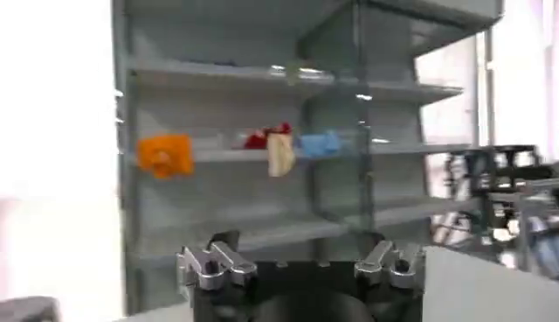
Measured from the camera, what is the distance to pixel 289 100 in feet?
5.34

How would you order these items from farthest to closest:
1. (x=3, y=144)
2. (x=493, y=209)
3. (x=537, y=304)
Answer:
(x=493, y=209) > (x=3, y=144) > (x=537, y=304)

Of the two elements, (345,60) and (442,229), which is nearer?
(345,60)

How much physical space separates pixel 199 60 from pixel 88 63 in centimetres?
53.4

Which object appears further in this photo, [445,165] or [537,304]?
[445,165]

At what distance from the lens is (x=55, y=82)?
1359mm

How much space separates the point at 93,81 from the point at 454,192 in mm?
2405

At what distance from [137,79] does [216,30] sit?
1.693ft

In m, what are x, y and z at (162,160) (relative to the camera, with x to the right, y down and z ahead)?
(-0.411, -0.014, 1.006)

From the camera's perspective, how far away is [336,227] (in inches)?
52.32

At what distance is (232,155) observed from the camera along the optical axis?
114.4cm

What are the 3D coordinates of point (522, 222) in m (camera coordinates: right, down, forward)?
(1.266, 0.302, 1.492)

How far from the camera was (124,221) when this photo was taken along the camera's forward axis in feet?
2.91

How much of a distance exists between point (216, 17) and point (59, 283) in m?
1.49

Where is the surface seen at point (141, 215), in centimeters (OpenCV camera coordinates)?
(-64.3, 23.5, 132.5)

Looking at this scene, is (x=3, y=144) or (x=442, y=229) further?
(x=442, y=229)

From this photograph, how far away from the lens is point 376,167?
1.89 meters

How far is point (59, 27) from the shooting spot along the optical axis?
1353mm

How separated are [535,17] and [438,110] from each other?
6.320 ft

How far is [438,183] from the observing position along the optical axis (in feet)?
7.10

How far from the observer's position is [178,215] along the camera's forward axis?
4.553 feet

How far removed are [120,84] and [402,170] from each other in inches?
68.92

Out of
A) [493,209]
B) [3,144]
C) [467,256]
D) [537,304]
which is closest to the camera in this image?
[537,304]
